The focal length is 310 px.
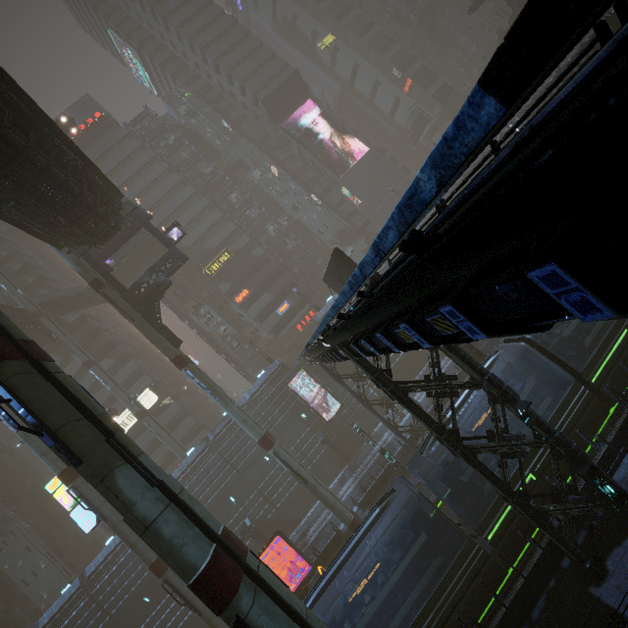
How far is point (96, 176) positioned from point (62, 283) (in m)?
42.2

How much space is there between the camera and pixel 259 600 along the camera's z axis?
28.2 ft

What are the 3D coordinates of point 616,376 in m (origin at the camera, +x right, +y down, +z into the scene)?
(13.87, 2.86, 14.39)

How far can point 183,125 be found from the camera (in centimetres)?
5534

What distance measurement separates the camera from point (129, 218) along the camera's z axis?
2959 cm

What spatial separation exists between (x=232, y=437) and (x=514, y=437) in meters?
30.9

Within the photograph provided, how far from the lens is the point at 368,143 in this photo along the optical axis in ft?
182

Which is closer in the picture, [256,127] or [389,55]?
[256,127]

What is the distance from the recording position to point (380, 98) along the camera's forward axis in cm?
7012

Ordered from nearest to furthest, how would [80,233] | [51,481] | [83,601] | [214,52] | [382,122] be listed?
[80,233] < [51,481] < [83,601] < [214,52] < [382,122]

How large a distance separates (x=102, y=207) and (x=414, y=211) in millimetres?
24679

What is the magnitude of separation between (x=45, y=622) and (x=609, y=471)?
163 feet

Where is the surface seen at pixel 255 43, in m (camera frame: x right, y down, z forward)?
(-10.05, -46.52, 54.03)

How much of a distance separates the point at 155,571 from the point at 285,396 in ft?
60.8

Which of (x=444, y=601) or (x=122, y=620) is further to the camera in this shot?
(x=122, y=620)

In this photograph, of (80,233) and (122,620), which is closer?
(80,233)

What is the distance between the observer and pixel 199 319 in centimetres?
4825

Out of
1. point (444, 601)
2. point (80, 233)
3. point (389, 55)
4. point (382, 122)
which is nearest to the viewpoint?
point (444, 601)

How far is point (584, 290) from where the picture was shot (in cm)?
200

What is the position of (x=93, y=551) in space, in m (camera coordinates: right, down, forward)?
(-35.01, 37.82, 49.91)

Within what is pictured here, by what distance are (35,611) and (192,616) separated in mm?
33037

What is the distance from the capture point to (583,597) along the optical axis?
10.2 metres

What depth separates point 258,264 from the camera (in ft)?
161
